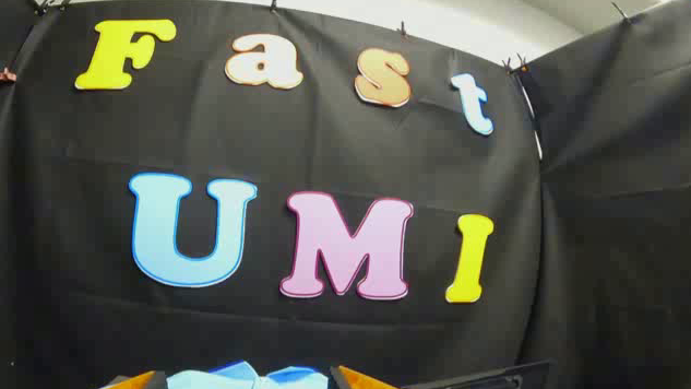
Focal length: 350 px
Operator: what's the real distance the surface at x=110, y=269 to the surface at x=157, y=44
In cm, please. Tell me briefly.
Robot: 81.9 cm or so.
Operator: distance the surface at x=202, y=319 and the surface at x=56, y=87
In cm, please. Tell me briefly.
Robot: approx 93.9 cm
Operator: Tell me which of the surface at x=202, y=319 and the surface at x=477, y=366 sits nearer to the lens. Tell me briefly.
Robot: The surface at x=202, y=319 is closer to the camera.
